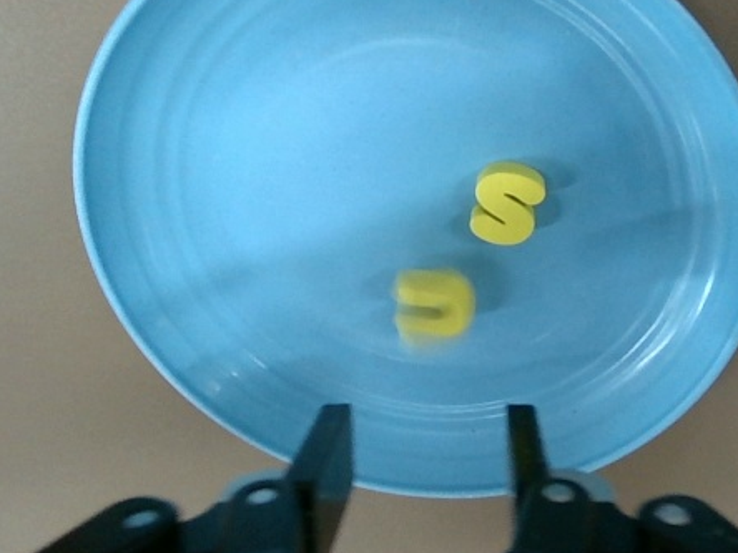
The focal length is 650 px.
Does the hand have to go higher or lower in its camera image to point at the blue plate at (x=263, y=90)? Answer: Go up to aim at the blue plate at (x=263, y=90).
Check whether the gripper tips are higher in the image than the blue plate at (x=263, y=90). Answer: No.
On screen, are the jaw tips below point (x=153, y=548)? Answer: No.
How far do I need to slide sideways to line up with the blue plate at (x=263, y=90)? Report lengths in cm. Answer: Approximately 4.9 cm to the left.
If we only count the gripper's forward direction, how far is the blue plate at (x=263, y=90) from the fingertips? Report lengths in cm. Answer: About 3.0 cm, forward only.
